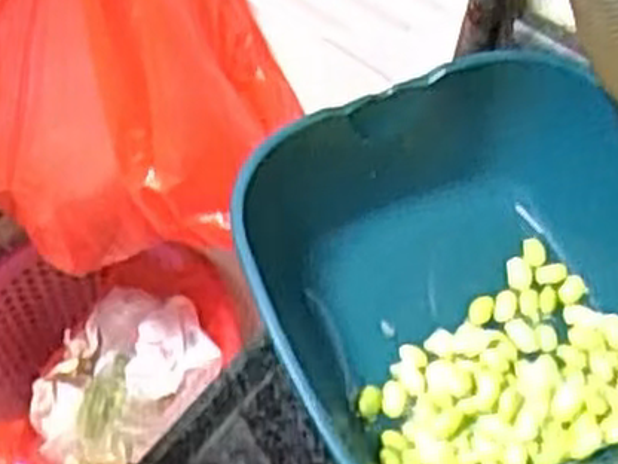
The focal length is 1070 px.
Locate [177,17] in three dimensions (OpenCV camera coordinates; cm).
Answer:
(-7.9, -12.9, 63.3)

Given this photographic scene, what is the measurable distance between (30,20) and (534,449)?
41.7 cm

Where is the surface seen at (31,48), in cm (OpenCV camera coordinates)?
(-18.2, -12.1, 68.4)

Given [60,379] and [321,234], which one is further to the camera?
[60,379]

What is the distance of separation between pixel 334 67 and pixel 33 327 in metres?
0.559

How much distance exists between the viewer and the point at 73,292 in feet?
3.745

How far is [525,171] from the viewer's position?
50.4 cm

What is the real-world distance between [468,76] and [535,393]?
0.136 meters

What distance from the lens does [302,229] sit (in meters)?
0.507

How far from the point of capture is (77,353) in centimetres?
110.3

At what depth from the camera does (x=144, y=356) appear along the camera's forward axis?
42.65 inches

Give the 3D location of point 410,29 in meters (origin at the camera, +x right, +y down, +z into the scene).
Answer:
(0.060, -0.120, 0.635)

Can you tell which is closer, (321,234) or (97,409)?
(321,234)

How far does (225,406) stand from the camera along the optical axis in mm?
478

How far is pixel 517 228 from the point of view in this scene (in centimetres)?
51.2

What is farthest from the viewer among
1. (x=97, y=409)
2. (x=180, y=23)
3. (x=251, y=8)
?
(x=97, y=409)

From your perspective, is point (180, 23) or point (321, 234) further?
point (180, 23)

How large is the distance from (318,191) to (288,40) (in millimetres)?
233

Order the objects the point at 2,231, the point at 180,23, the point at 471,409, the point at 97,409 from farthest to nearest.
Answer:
the point at 97,409, the point at 2,231, the point at 180,23, the point at 471,409

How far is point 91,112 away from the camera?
0.709m

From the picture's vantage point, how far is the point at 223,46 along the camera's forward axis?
666 millimetres

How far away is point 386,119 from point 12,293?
701 millimetres
